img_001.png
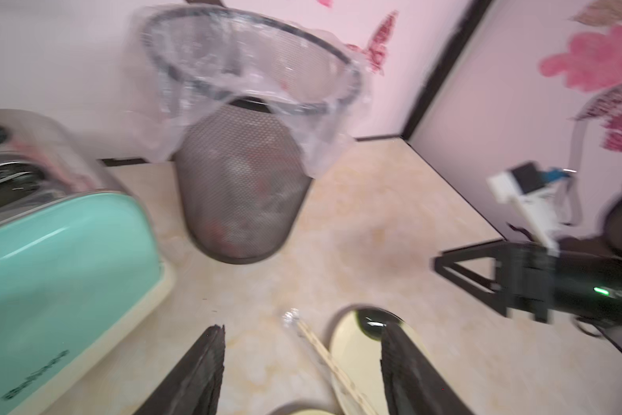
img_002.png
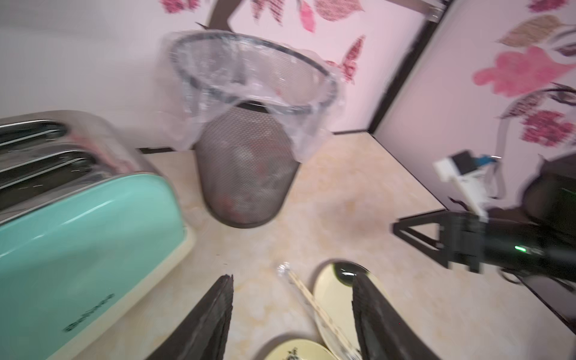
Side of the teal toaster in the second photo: left.
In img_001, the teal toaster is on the left.
